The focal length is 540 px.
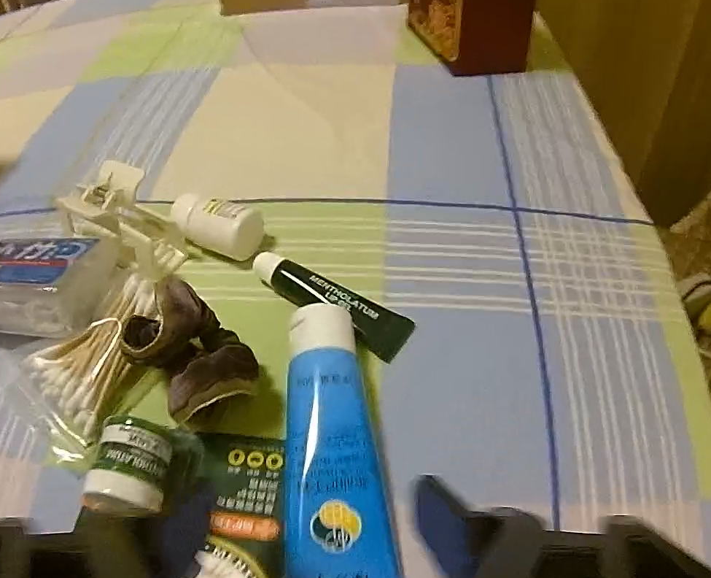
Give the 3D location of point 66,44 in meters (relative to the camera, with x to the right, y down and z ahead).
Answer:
(-0.313, -0.286, 0.509)

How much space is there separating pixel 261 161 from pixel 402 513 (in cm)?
23.7

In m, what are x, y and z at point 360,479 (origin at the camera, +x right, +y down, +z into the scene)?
(0.003, 0.071, 0.195)

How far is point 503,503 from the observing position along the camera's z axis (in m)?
0.204

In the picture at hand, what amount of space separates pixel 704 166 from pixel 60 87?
0.949 metres

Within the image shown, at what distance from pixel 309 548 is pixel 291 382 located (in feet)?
0.223

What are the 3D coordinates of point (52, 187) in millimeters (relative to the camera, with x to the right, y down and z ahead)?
(-213, -79, 343)

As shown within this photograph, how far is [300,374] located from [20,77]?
1.618ft

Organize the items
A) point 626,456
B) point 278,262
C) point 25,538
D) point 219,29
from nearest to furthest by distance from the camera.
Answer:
point 25,538, point 626,456, point 278,262, point 219,29

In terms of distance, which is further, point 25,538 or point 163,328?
point 163,328

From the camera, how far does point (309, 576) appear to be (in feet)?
0.580

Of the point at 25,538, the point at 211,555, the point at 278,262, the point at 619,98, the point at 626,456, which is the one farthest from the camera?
the point at 619,98

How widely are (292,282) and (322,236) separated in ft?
0.156

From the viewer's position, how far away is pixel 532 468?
21.4cm

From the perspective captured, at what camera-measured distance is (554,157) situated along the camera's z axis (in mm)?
349

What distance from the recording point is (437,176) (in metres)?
0.335

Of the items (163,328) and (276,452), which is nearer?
(163,328)

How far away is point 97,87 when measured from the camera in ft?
1.422

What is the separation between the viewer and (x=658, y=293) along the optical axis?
0.276m

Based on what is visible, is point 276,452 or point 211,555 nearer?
point 211,555

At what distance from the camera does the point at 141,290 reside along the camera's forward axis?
250mm

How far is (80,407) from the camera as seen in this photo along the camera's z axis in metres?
0.220

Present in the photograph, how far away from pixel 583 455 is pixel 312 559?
0.410 ft
